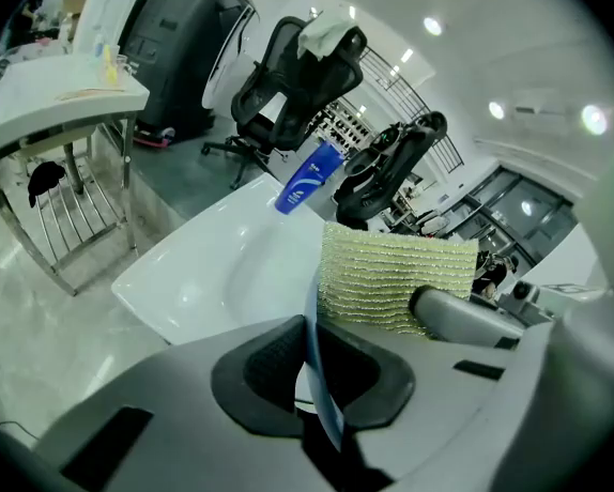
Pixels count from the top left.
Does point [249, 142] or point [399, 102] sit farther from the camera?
point [399, 102]
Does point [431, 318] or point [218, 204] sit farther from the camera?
point [218, 204]
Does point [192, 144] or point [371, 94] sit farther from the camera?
point [371, 94]
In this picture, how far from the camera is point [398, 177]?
68.8 centimeters
